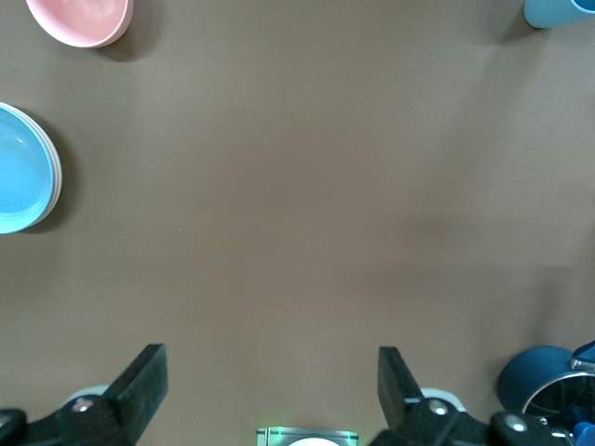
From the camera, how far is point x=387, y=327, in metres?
Close to 0.625 m.
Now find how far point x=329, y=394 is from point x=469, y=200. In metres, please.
Close to 0.423 m.
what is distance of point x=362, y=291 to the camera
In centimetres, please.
It's roughly 60.9 cm from the lens.
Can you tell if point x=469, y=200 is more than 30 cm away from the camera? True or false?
true
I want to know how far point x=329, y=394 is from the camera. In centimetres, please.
About 66.3 cm from the camera.
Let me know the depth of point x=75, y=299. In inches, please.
It's about 24.7 in away.
